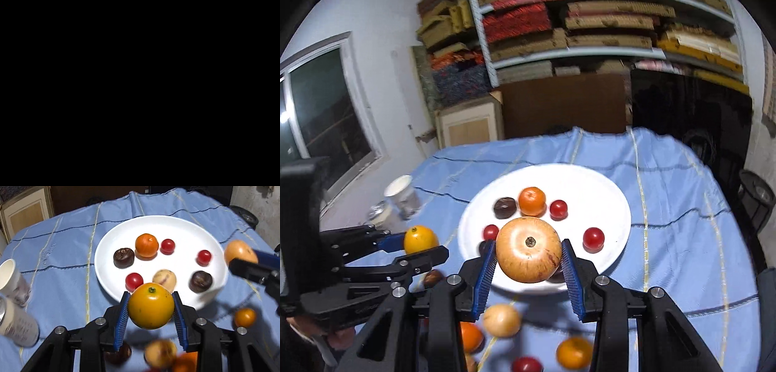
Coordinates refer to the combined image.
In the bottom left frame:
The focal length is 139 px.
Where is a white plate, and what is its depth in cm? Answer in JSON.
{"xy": [107, 257], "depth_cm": 26.5}
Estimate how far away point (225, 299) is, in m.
0.225
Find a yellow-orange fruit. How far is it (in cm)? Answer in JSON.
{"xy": [151, 308], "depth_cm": 9.0}
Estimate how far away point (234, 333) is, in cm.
6.3
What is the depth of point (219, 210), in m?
0.445
